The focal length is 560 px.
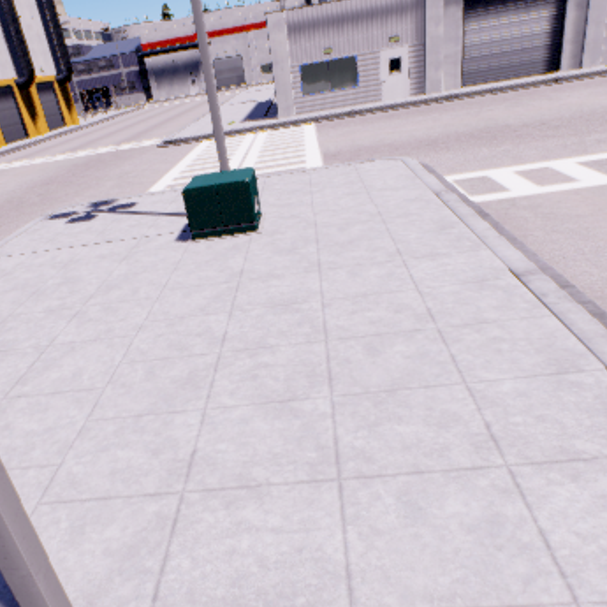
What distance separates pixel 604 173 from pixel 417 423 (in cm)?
1059

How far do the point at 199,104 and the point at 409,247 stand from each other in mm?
65659

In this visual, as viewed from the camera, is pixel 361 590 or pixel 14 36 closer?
pixel 361 590

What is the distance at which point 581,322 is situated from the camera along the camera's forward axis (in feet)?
20.3

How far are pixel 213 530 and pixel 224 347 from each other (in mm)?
3102

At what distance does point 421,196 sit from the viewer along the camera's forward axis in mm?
12389

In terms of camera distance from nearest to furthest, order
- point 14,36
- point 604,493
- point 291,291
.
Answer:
point 604,493 < point 291,291 < point 14,36

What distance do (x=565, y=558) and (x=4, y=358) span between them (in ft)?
22.7

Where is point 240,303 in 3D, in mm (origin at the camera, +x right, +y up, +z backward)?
(-919, -49, -8005)

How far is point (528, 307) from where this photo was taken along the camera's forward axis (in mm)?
6751

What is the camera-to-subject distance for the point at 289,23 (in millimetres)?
32420

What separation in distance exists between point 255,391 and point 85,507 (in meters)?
2.05

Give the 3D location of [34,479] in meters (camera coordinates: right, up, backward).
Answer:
(-2.40, -1.56, -4.66)

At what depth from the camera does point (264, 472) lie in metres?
4.40

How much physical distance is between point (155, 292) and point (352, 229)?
386cm

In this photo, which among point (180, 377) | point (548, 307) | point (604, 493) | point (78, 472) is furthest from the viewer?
point (548, 307)

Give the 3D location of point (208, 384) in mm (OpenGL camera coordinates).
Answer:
(-1030, -887, -5899)

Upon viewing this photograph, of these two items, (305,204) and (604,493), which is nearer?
(604,493)

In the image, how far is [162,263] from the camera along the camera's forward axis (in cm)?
1045

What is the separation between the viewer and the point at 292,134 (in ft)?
92.8

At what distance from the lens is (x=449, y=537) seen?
3.57 m

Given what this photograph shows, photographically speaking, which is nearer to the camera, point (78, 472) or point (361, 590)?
point (361, 590)

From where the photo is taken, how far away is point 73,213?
16173mm
